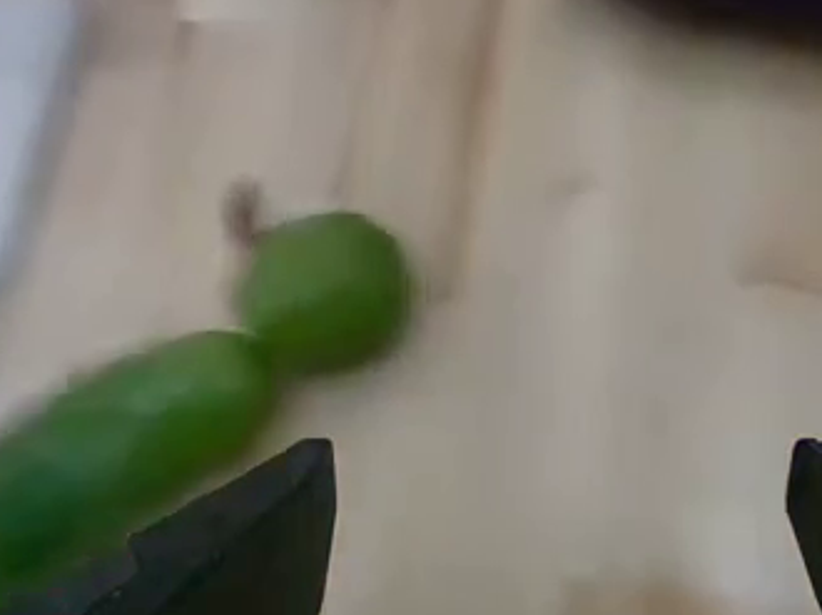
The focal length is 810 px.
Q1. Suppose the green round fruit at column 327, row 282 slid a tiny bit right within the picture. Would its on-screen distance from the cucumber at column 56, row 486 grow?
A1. Yes

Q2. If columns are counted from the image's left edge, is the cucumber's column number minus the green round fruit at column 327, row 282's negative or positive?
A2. Negative

